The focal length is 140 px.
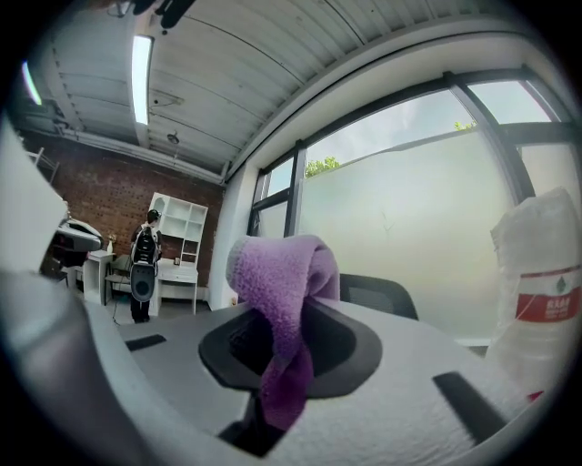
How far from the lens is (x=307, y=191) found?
1.395 meters

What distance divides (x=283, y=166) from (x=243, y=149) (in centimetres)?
84.1

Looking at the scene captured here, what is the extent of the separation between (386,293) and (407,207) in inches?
30.16

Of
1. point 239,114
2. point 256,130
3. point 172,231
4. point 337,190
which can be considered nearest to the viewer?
point 337,190

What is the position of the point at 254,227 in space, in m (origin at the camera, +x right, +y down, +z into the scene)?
(-0.574, -0.033, 2.087)

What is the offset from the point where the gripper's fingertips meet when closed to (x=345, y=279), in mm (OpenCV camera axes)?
(129, 60, 183)

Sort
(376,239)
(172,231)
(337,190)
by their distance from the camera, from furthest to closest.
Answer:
(172,231), (337,190), (376,239)

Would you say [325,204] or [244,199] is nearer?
[325,204]

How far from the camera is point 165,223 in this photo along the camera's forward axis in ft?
6.422

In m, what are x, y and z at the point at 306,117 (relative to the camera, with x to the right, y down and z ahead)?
(0.158, -1.194, 1.219)

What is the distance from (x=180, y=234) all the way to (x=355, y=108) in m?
3.164

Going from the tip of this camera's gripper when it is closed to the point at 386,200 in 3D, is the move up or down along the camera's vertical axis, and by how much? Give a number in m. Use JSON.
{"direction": "up", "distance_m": 0.250}

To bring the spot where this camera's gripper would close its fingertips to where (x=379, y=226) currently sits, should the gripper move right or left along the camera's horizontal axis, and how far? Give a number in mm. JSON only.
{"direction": "right", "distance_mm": 589}

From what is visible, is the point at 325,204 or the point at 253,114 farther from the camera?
the point at 253,114

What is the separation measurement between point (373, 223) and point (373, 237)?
9.4 centimetres

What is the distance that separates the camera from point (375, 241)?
2.684ft

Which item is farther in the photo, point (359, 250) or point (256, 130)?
point (256, 130)

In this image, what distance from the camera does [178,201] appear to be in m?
2.085

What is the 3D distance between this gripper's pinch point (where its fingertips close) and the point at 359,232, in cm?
94.6

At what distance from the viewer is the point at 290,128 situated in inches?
54.86

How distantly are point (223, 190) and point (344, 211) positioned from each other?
2.855 meters

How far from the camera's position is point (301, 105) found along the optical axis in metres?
1.159

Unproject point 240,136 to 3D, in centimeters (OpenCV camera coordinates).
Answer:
(-81.3, -151.2, 188.4)

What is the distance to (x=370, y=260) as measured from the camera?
2.683 feet

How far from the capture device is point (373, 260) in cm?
80.4

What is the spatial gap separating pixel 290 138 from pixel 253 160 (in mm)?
788

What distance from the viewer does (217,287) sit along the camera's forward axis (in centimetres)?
199.3
